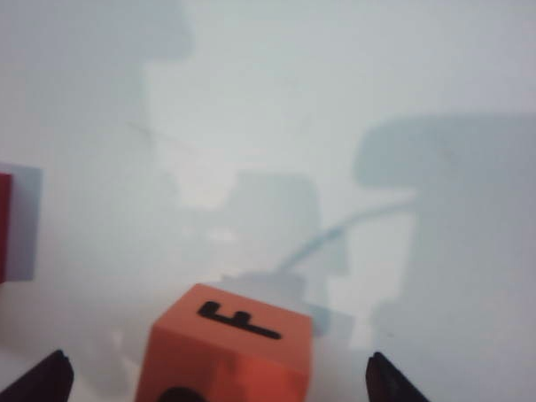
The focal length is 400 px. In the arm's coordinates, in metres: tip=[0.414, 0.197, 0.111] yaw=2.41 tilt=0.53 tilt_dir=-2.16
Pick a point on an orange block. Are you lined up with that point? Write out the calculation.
Orange block: at (228, 359)
Spot straight below the gripper: (249, 302)
Offset right in the image: about -0.003 m
Offset up in the image: about -0.009 m
Image right, in the arm's axes = (cos(yaw), sin(yaw)) = (cos(2.41), sin(2.41)) = (-0.744, 0.668)
Image up, in the arm's axes = (-sin(yaw), cos(yaw)) = (-0.668, -0.744)
Move = offset right * image right + offset up * image up = -0.003 * (-0.744, 0.668) + (-0.009) * (-0.668, -0.744) = (0.008, 0.005) m
Goal = tip + move = (0.414, 0.197) + (0.008, 0.005) = (0.422, 0.202) m
Length of the move = sqrt(0.008^2 + 0.005^2) = 0.009 m
Lined up (within 0.02 m)? 0.009 < 0.02, so yes
